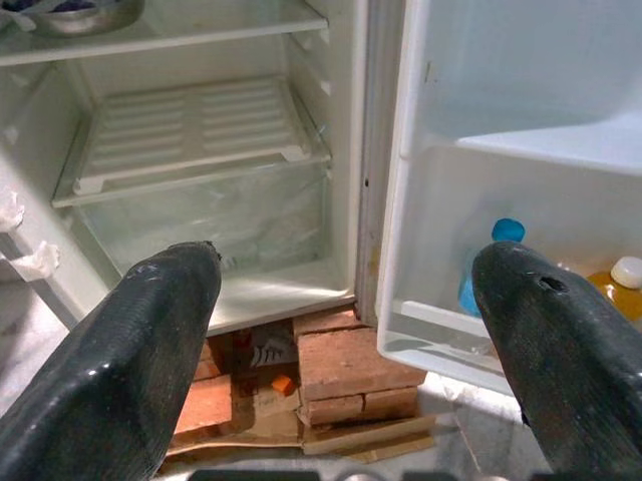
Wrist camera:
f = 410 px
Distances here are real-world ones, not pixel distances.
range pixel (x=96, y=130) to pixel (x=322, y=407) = 576 millimeters.
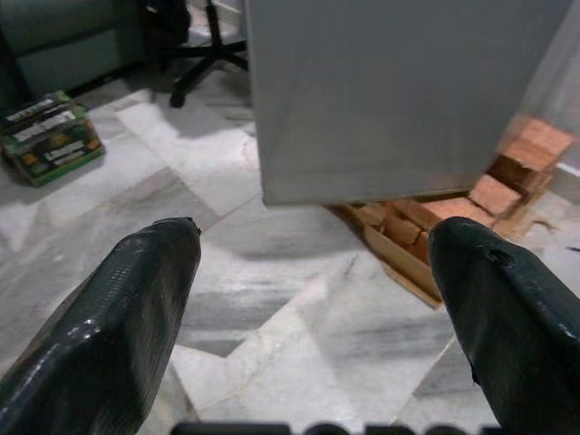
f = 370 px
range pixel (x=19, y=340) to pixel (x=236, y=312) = 493 millimeters.
